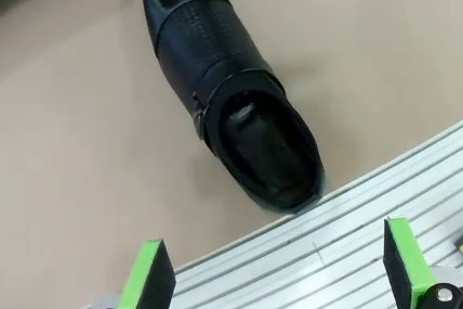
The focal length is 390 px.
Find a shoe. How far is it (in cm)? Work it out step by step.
Pixel: (228, 88)
Edges: (187, 108), (264, 60)
Size in pixels = √((264 − 187)² + (108 − 60)²) = 91 px
True size ≈ 7.5 cm
Depth = focal length × true size ÷ size in pixels = 390 × 7.5 ÷ 91 = 32.1 cm
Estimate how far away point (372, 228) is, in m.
0.549
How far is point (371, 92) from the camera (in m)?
0.399
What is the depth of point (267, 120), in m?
0.318
